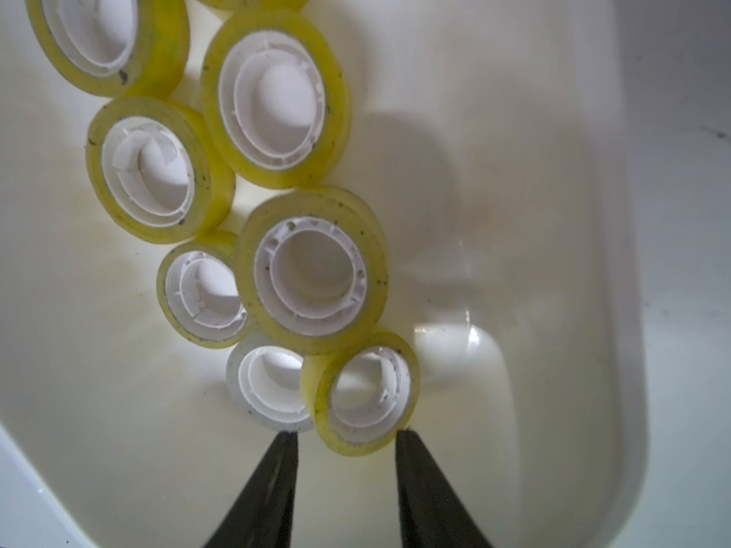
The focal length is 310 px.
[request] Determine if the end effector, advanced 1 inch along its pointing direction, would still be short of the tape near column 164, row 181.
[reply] Yes
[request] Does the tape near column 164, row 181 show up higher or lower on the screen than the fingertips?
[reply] Higher
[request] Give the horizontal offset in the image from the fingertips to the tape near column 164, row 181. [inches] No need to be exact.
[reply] Left: 3 inches
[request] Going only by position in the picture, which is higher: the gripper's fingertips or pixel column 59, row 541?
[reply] The gripper's fingertips
